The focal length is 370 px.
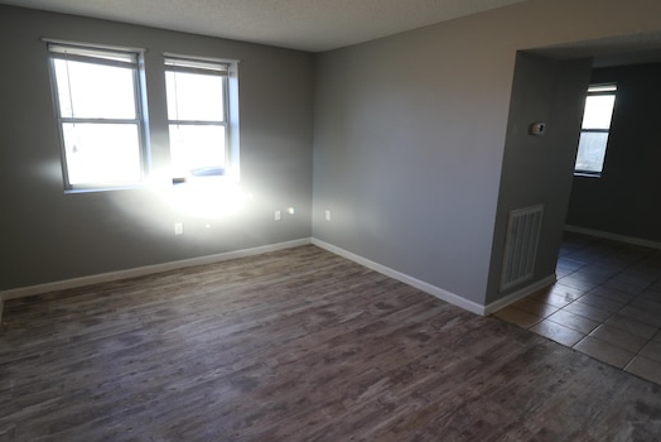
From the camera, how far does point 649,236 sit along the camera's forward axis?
5.44 meters

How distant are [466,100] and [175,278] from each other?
3.28 meters

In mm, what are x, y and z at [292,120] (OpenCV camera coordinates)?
(-503, -1277, 4649)

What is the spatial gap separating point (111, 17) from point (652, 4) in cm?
393

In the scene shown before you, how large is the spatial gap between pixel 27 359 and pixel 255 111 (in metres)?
3.18

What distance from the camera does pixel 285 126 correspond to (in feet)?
15.1

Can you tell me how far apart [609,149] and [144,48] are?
6299 millimetres

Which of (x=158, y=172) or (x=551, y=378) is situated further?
(x=158, y=172)

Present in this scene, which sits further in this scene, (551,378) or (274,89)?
(274,89)

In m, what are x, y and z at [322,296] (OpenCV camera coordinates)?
(-0.09, 0.72, 3.56)

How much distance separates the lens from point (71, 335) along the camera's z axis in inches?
105

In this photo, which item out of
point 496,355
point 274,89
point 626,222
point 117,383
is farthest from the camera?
point 626,222

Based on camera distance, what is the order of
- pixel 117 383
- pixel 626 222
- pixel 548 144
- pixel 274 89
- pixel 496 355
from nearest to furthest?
1. pixel 117 383
2. pixel 496 355
3. pixel 548 144
4. pixel 274 89
5. pixel 626 222

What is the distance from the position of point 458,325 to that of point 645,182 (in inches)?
165

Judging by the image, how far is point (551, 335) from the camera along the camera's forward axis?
3.05m

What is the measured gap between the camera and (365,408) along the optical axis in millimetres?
2142

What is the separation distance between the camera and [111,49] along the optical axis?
3.32 metres

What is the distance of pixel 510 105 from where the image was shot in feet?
9.66

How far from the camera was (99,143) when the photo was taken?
3.44 metres

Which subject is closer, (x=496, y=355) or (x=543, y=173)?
(x=496, y=355)

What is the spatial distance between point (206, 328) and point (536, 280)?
324 centimetres

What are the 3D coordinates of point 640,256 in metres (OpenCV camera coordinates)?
(3.94, 0.46, 5.01)

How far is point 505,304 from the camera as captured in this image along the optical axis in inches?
138
